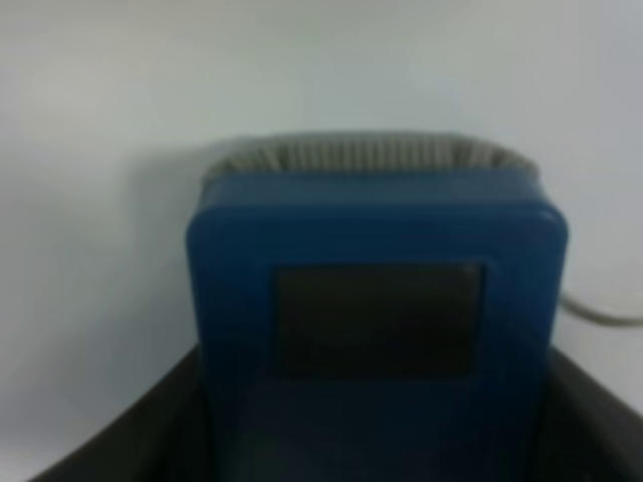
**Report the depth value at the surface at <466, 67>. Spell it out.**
ten centimetres

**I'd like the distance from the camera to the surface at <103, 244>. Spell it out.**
twelve centimetres

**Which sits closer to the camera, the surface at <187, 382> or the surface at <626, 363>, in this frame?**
the surface at <187, 382>

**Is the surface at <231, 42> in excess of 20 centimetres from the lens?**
no

